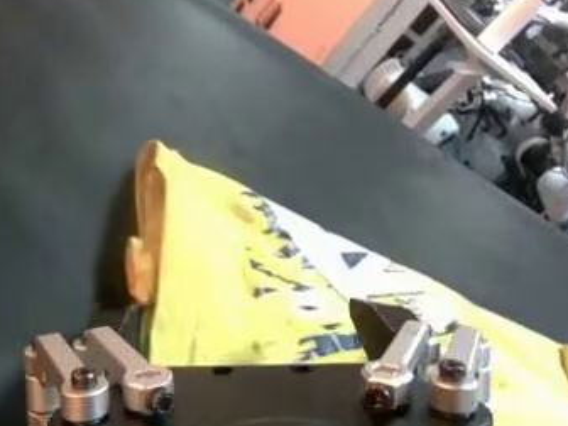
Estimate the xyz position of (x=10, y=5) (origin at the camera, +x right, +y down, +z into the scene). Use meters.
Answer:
(-0.156, -0.118, 0.297)

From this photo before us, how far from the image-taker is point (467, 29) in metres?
1.473

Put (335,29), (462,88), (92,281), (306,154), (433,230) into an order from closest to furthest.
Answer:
1. (92,281)
2. (306,154)
3. (433,230)
4. (335,29)
5. (462,88)

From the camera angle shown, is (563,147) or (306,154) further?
(563,147)

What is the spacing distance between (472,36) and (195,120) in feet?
4.267

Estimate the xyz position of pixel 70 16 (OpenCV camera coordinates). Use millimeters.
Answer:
(-134, -123, 329)

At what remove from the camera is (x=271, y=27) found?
58.94 inches

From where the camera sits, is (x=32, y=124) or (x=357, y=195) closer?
(x=32, y=124)

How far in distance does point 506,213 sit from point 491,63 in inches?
34.64

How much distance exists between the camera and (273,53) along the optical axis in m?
0.494

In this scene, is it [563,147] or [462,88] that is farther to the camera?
[563,147]

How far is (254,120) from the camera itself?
0.397 meters

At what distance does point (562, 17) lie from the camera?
2.614 m

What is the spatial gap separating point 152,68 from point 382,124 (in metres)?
0.277

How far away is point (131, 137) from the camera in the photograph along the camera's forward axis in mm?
295

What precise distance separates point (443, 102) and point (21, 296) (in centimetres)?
156.2

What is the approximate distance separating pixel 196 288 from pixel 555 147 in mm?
1816

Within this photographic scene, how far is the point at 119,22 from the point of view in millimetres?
360

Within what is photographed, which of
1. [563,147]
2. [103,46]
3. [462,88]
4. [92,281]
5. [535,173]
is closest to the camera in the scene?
[92,281]

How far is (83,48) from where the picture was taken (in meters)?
0.318

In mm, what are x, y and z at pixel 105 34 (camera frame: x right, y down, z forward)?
(-115, -115, 342)

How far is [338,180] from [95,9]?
0.211 metres

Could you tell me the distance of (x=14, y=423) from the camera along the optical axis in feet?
0.551
